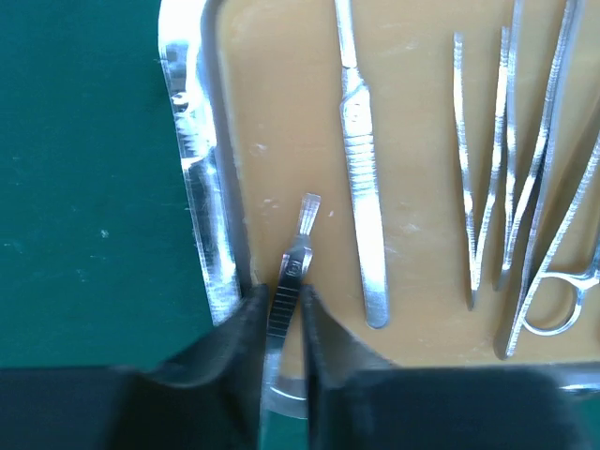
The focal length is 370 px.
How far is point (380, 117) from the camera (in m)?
0.127
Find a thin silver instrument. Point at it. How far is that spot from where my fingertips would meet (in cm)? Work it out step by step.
Where the fingertips would meet: at (285, 288), depth ≈ 14.8 cm
Thin silver instrument: at (357, 124), depth ≈ 12.7 cm
Forward = object depth - fingertip depth = 12.7 - 14.8 = -2.1 cm
Right of the fingertips ≈ 2.6 cm
Down from the fingertips ≈ -6.1 cm
Distance = √(forward² + right² + down²) = √((-2.1)² + 2.6² + (-6.1)²) = 7.0 cm
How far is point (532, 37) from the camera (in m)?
0.117
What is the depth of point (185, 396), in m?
0.043
